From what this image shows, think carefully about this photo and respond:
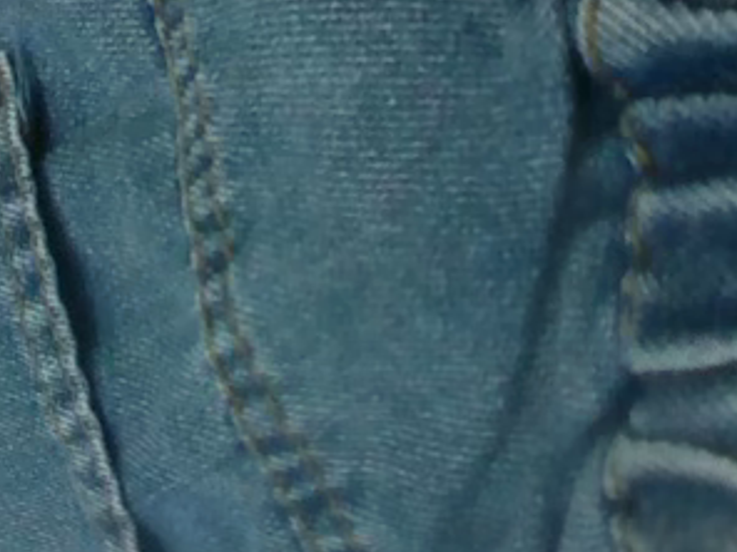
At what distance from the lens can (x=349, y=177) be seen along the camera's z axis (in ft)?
0.519

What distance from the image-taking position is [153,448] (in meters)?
0.190

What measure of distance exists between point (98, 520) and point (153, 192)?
0.162 feet

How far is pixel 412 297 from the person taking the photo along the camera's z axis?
0.158m

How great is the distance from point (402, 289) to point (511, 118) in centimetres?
2.3

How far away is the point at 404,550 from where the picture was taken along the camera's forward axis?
170mm

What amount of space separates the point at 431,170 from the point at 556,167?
0.013 meters

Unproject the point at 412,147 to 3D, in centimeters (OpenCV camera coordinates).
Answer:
(0.4, -1.3, 15.3)

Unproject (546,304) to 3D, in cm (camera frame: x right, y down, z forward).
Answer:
(1.7, 0.3, 15.1)

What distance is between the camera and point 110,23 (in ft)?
0.606

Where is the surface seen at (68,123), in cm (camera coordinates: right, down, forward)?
(-3.9, -2.0, 19.6)

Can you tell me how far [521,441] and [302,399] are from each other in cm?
2.6

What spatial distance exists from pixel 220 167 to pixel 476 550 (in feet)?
0.167

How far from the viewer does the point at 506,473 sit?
6.32 inches

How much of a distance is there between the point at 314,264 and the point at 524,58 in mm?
34

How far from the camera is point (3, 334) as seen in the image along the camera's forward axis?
0.210 meters

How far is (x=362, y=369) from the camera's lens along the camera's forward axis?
0.164 meters

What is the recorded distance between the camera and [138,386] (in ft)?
0.626
